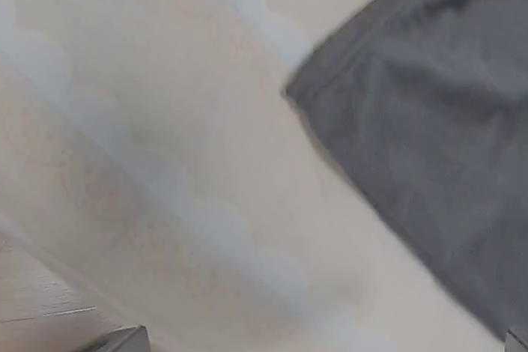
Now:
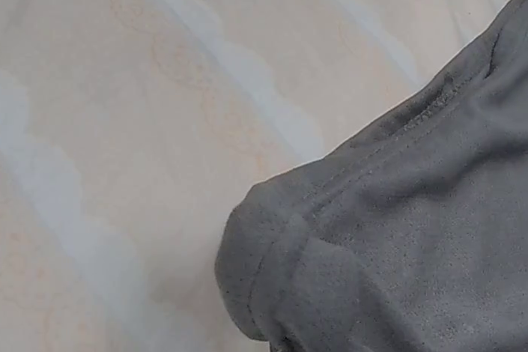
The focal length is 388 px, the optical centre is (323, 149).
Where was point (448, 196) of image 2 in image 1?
[464, 9]
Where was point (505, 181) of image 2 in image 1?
[495, 4]
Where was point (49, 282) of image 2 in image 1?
[259, 52]
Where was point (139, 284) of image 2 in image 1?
[310, 51]
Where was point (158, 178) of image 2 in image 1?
out of view
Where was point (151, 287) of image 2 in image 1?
[316, 53]
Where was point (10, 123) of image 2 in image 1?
out of view
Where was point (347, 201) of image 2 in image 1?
[409, 6]
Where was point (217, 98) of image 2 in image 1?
out of view
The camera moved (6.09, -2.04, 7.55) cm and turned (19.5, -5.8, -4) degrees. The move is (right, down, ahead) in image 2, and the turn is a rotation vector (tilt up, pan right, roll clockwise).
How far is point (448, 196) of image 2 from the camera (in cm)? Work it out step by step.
Match in image 1: (464, 9)
Lens distortion: too large to triangulate
Estimated depth ≈ 15.2 cm
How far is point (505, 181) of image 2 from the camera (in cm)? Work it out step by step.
Match in image 1: (495, 4)
Lens distortion: too large to triangulate
Estimated depth ≈ 17.3 cm
